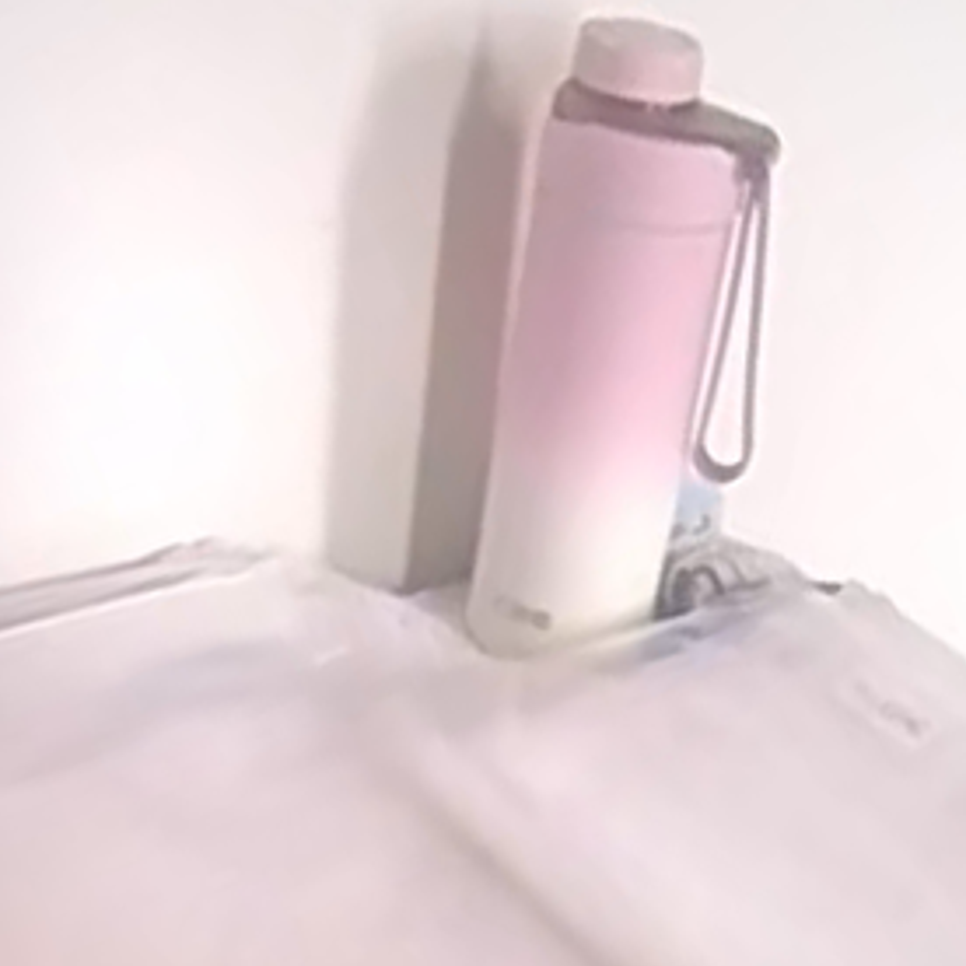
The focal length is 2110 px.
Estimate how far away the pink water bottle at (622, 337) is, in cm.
77.2
